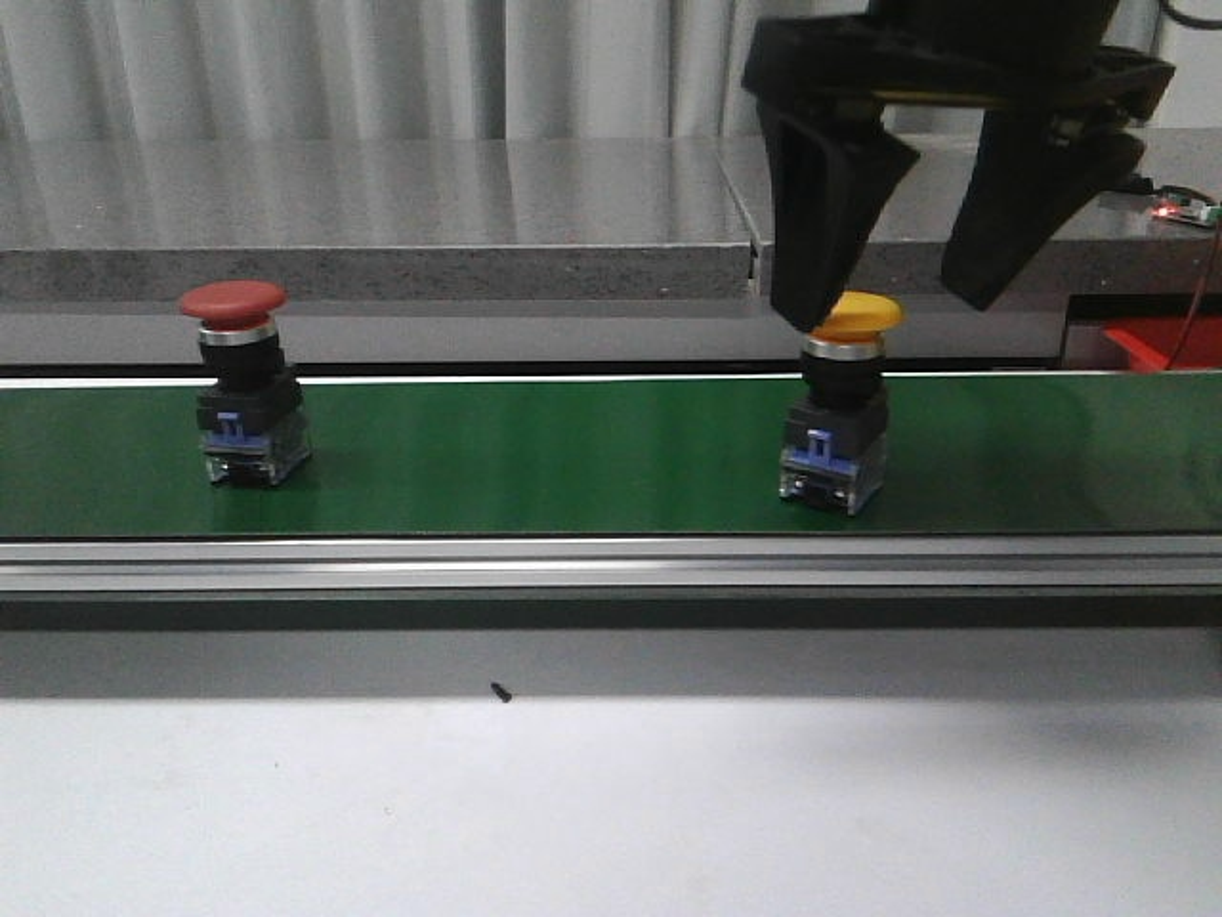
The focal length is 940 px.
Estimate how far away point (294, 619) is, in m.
0.41
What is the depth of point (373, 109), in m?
1.25
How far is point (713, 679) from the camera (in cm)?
37.0
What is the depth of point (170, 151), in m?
1.28
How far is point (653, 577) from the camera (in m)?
0.35
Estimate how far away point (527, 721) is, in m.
0.35
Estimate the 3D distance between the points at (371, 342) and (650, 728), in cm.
43.6
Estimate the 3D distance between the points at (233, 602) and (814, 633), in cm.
25.6
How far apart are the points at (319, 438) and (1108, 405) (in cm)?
35.7
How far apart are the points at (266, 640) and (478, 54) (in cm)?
101.4
